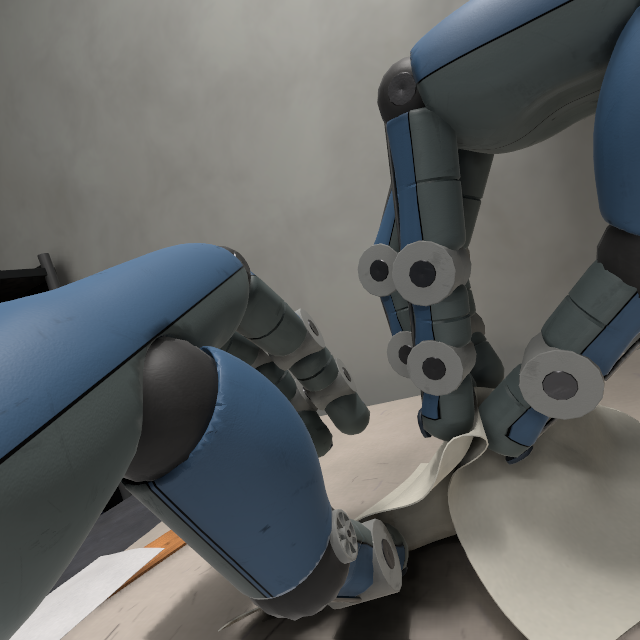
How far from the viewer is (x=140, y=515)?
481 mm

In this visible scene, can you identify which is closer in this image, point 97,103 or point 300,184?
point 300,184

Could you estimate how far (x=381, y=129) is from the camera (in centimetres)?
64.3

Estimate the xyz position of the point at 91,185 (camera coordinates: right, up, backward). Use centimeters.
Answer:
(-46.7, 27.5, -91.2)

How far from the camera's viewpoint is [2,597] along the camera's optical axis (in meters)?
0.072

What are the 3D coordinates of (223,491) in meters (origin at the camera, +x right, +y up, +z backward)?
(-0.025, -0.044, -0.115)

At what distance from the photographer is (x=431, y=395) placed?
19.8cm

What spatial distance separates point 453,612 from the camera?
0.654 ft

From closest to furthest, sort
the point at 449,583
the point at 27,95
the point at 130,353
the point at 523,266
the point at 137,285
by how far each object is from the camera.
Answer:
the point at 130,353
the point at 137,285
the point at 449,583
the point at 523,266
the point at 27,95

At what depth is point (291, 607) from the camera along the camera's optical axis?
0.138 metres

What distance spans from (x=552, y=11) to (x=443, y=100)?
0.040 metres

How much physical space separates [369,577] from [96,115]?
97.4 cm

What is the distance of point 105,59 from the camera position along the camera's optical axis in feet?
2.761

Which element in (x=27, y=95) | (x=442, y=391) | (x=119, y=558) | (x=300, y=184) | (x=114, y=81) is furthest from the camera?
(x=27, y=95)

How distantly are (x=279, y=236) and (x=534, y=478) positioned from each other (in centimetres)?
59.8

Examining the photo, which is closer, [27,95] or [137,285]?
[137,285]

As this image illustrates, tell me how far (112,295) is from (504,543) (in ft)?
0.618

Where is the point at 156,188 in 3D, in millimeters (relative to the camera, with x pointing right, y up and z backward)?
(-308, 247, -840)

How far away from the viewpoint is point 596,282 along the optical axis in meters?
0.159

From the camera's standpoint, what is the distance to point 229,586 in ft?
0.926

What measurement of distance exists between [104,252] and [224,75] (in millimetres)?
436

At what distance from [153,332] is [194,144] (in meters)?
0.761

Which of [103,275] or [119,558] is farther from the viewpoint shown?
[119,558]
